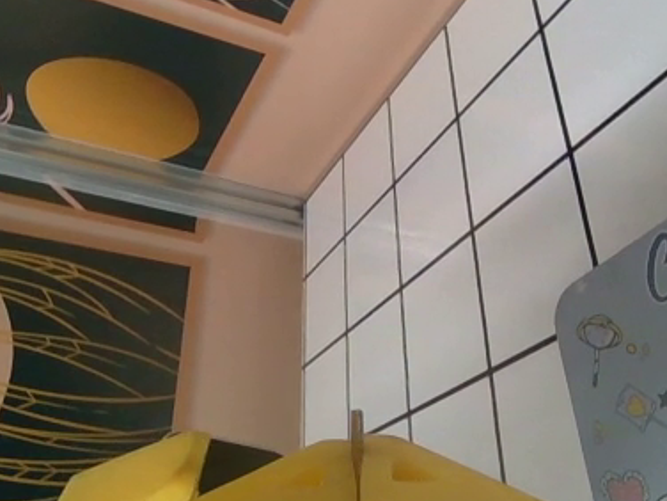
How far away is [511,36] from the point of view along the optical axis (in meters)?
0.481

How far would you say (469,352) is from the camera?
0.458 meters

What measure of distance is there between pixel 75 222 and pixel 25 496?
0.286 meters

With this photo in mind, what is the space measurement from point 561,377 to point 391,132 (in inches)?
12.65

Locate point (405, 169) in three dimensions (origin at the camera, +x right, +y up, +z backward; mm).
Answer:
(61, 69, -594)

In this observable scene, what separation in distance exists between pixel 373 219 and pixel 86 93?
32.8cm

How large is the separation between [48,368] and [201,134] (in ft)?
0.950

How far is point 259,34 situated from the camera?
64.3 centimetres

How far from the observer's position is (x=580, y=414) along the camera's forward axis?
256mm

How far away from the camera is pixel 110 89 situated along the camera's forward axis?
707 mm

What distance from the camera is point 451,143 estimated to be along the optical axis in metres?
0.531

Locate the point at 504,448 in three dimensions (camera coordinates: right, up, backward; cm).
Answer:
(9.9, -11.4, -40.8)

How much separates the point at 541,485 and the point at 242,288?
511 mm

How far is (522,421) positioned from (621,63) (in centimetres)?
20.6

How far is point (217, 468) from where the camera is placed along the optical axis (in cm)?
22.5

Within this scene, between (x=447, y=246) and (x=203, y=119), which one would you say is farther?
(x=203, y=119)

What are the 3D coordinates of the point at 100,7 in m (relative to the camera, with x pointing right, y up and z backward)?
(-0.207, 0.215, -0.614)

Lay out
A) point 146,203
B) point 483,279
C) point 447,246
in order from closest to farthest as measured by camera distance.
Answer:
point 483,279 < point 447,246 < point 146,203

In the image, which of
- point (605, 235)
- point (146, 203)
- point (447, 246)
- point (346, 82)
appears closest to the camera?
point (605, 235)

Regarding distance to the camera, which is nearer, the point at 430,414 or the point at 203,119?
the point at 430,414

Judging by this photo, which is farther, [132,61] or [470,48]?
[132,61]

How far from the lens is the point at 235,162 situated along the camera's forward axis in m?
0.820

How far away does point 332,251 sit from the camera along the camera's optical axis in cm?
71.3
